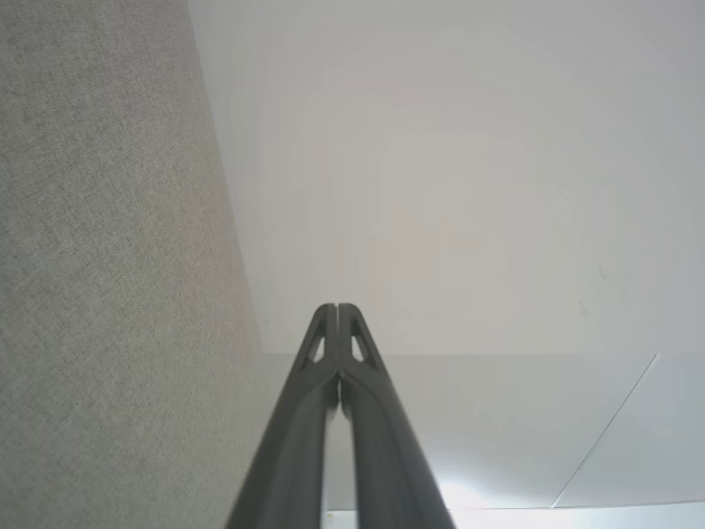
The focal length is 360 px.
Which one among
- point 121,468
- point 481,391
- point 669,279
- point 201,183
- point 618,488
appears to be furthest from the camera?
point 618,488

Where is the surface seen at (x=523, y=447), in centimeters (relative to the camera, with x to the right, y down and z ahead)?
(53.0, 56.4, 107.5)

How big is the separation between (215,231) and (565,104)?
501 millimetres

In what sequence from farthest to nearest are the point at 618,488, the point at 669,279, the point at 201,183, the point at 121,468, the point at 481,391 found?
the point at 618,488, the point at 481,391, the point at 669,279, the point at 201,183, the point at 121,468

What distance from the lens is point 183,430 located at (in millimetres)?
261

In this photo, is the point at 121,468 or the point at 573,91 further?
the point at 573,91

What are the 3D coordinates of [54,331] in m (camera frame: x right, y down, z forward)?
(-0.134, 0.030, 0.154)

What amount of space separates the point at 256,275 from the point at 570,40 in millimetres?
626

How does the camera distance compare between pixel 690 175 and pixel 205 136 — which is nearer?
pixel 205 136

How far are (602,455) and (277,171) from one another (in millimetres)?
1245

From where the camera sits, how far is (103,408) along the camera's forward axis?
0.181m

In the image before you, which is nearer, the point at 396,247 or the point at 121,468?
the point at 121,468

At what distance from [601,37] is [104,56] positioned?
0.553 m

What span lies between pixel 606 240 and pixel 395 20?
502 millimetres

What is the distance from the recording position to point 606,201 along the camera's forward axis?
588 mm

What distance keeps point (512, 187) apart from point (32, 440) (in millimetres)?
631

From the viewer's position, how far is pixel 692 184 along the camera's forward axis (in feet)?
1.839

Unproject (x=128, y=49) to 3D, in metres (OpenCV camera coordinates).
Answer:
(-0.137, -0.132, 0.216)

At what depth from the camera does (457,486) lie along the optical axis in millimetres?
1215

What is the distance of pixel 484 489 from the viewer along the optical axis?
4.037 feet

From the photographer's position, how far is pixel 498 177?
58.2 cm

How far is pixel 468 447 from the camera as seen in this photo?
1.077 meters

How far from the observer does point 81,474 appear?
0.165m
